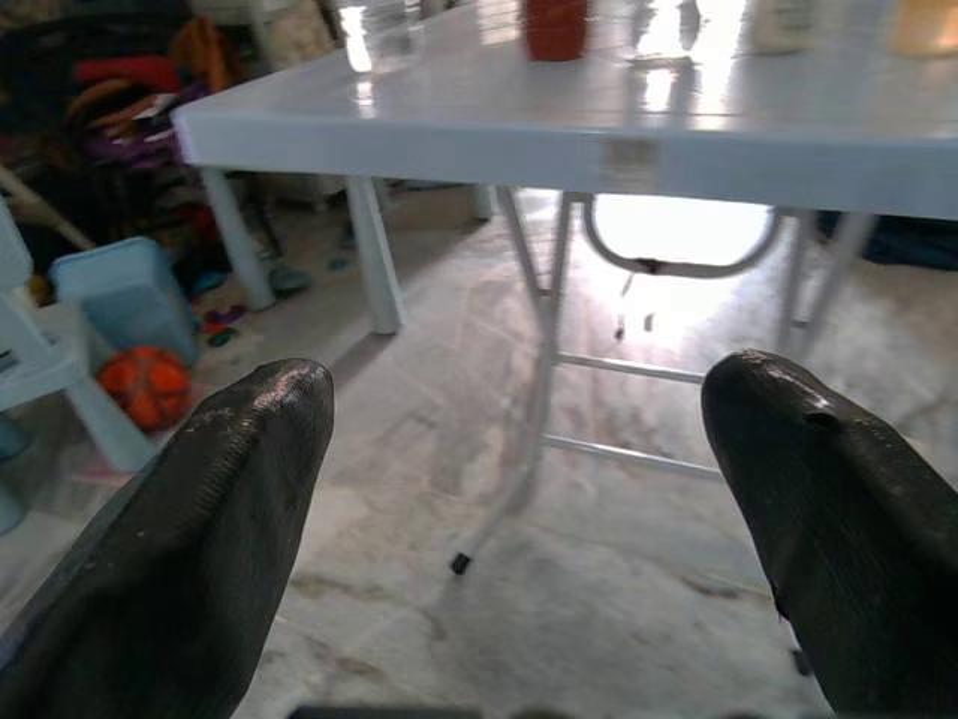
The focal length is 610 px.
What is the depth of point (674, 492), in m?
1.064
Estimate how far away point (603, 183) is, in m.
0.389
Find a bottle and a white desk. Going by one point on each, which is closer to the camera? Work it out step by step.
Bottle: pixel (554, 26), depth ≈ 50.7 cm
White desk: pixel (599, 141), depth ≈ 37.1 cm
Compare the depths: 37.1 < 50.7
Closer to the camera: white desk
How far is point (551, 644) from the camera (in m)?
0.881
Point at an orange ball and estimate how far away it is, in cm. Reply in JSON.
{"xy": [144, 384], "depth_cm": 123.8}
